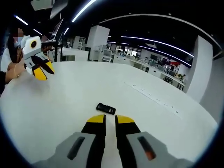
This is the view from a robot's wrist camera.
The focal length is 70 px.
depth of pixel (112, 57) = 323.1 cm
pixel (142, 105) → the buckle located at (106, 109) length = 11.6 cm
the buckle located at (106, 109) z distance from camera = 15.3 cm
sensor-to-pixel (95, 26) distance = 381.2 cm
pixel (155, 109) camera range = 19.0 cm
pixel (140, 110) or pixel (160, 97) farther away = pixel (160, 97)
